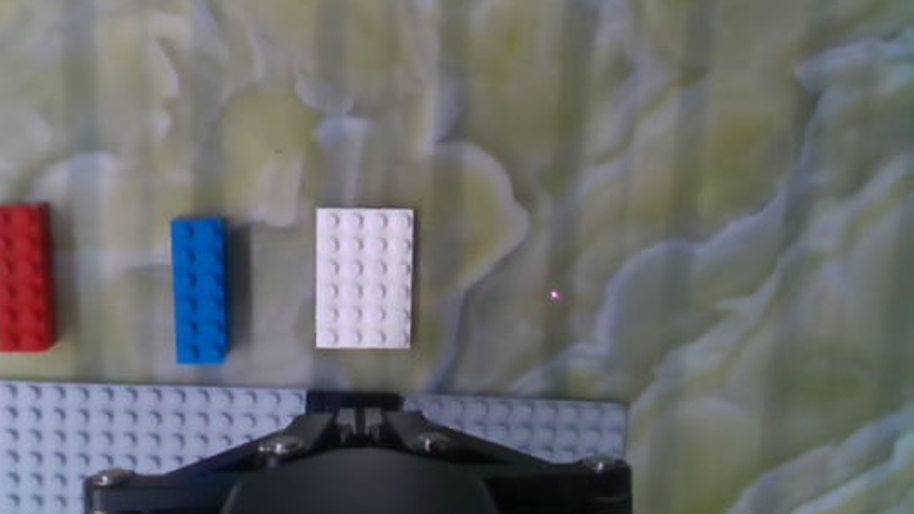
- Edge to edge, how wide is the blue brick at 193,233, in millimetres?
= 16
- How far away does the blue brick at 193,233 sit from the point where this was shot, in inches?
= 10
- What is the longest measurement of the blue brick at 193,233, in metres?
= 0.05
